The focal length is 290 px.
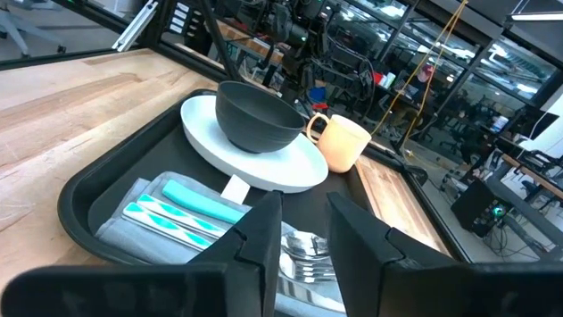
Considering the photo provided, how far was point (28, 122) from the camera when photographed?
0.31 metres

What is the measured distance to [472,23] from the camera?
3.69m

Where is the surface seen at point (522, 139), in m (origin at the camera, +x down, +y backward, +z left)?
(-0.216, -3.338, -2.787)

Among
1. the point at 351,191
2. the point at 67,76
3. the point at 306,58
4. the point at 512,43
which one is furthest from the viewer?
the point at 512,43

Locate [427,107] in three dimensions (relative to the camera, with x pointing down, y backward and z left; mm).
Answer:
(-719, -4093, -2066)

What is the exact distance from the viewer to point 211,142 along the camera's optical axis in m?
0.43

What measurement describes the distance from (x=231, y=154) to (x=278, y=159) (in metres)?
0.09

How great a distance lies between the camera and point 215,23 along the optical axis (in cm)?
68.1

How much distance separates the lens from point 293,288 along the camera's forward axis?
0.28m

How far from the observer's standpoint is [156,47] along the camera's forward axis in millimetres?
712

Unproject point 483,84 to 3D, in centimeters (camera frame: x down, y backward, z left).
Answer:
(-99.8, -388.7, -271.7)

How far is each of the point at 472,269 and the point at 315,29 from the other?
68.4 centimetres

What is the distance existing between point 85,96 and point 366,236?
0.46 meters

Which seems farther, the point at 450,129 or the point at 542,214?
the point at 450,129

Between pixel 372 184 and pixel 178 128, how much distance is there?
15.94 inches

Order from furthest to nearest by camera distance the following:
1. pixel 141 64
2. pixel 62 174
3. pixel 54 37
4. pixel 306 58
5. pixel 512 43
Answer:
pixel 512 43, pixel 54 37, pixel 306 58, pixel 141 64, pixel 62 174

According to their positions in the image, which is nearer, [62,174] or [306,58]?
[62,174]

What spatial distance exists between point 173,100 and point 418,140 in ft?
14.21

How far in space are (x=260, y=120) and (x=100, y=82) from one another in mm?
274

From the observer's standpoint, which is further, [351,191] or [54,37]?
[54,37]

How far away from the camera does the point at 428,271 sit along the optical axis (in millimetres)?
46

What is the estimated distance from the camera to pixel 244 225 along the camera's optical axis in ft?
0.25

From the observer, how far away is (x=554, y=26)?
3.54m
